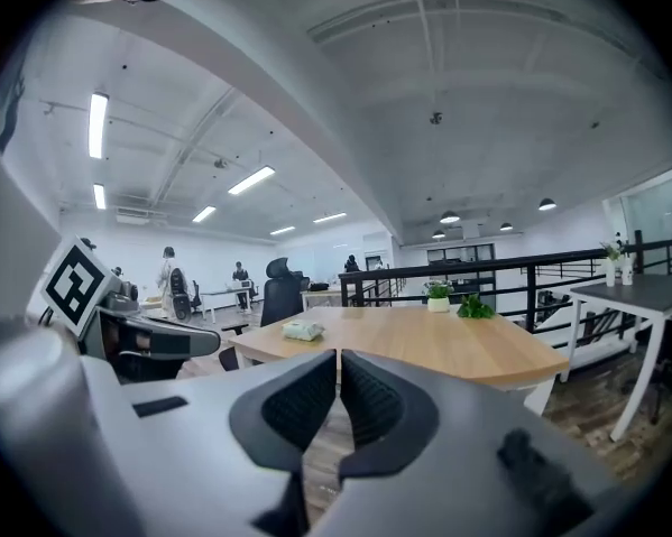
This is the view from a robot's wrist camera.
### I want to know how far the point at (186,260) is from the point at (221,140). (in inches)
I'd say 149.9 inches.

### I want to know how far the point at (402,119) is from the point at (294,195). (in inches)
I'd say 149.2 inches.

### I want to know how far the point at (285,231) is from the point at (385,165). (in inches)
I'd say 184.3 inches.

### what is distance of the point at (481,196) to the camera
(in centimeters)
That's 405.8 centimeters.

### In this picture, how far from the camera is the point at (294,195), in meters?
5.074 meters, roughly.

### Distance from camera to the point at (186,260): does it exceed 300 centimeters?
Yes.

